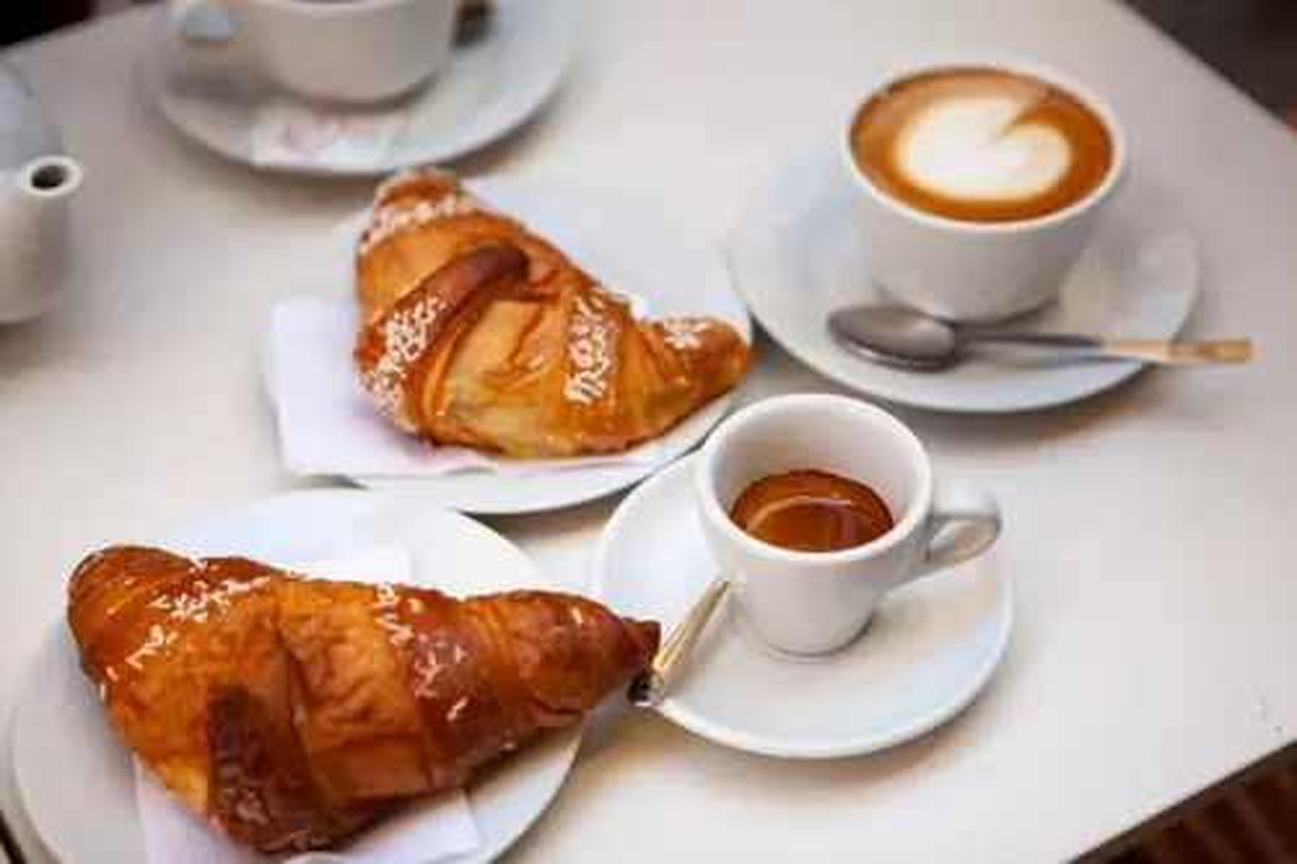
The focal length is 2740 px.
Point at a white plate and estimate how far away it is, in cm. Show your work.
Location: (610, 260)
Opposite edges: (377, 489), (688, 234)
Size in the image = sqrt((688 - 377)^2 + (489 - 234)^2) = 402 px
Physical size: about 12.9 cm
Depth = focal length * physical size / size in the image = 2740 * 12.9 / 402 = 87.9 cm
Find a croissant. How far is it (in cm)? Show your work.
Location: (328, 683)
Opposite edges: (84, 668), (634, 673)
Size in the image = sqrt((634 - 84)^2 + (673 - 668)^2) = 550 px
Physical size: about 14.5 cm
Depth = focal length * physical size / size in the image = 2740 * 14.5 / 550 = 72.2 cm
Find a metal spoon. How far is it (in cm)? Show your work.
Location: (953, 343)
Opposite edges: (828, 328), (1249, 354)
Size in the image = sqrt((1249 - 828)^2 + (354 - 328)^2) = 422 px
Physical size: about 13.1 cm
Depth = focal length * physical size / size in the image = 2740 * 13.1 / 422 = 85.1 cm
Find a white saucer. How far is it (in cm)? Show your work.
Location: (278, 533)
Opposite edges: (14, 761), (543, 579)
Size in the image = sqrt((543 - 14)^2 + (761 - 579)^2) = 559 px
Physical size: about 15.1 cm
Depth = focal length * physical size / size in the image = 2740 * 15.1 / 559 = 74.0 cm
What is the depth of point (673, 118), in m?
0.955
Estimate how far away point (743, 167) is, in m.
0.934
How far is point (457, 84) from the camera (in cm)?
96.5
